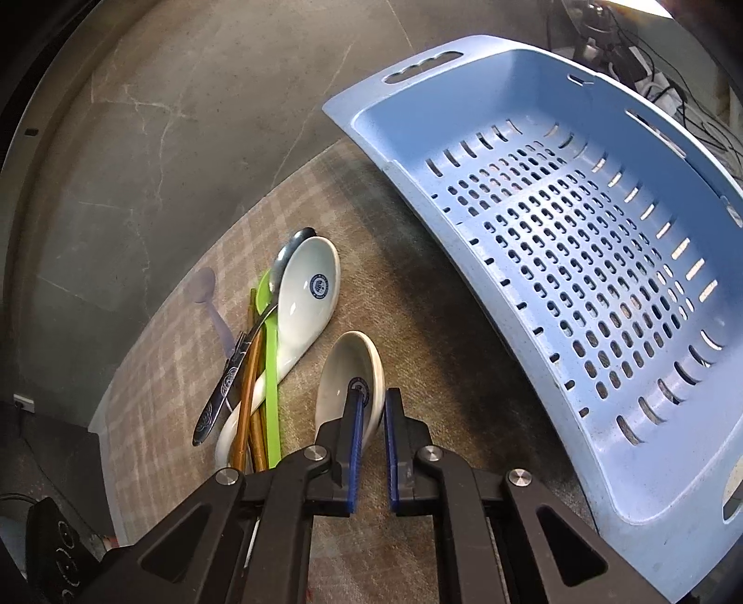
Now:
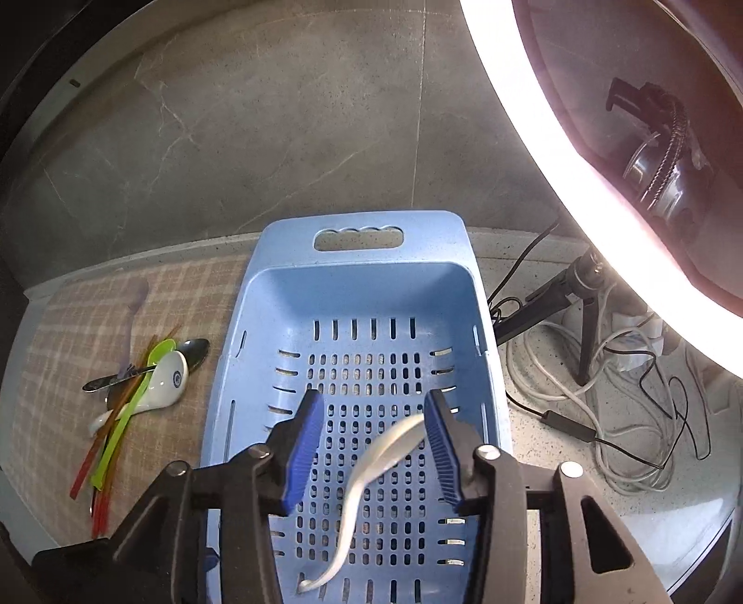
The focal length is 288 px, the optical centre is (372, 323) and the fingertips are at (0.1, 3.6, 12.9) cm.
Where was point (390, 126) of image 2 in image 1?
[367, 12]
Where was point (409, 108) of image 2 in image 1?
out of view
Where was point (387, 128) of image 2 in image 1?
[365, 14]
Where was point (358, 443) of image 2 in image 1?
[561, 225]
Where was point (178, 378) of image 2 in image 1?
[319, 284]
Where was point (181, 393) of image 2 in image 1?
[336, 300]
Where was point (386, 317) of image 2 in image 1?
[486, 126]
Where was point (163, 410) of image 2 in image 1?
[315, 347]
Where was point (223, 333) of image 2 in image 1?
[343, 213]
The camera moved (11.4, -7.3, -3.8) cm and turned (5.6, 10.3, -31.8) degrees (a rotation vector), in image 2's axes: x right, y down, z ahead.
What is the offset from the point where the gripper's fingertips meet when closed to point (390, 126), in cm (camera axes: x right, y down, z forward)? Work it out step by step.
Same point in image 1: (367, 12)
Lens distortion: too large to triangulate
Depth: about 24.2 cm
Right of the camera: about 1.9 cm
Down from the camera: about -20.0 cm
From the fingertips = (right, down, depth) - fingertips = (1.9, -20.0, 24.2) - (0.1, 3.6, 12.9) = (1.8, -23.6, 11.3) cm
Between the fingers? no
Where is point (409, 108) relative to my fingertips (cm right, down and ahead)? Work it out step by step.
Same point in image 1: out of view, so can't triangulate
Depth: about 22.2 cm
Right of the camera: about 3.6 cm
Down from the camera: about -21.2 cm
From the fingertips = (right, down, depth) - fingertips = (3.6, -21.2, 22.2) - (0.1, 3.6, 12.9) = (3.5, -24.8, 9.3) cm
Between the fingers? no
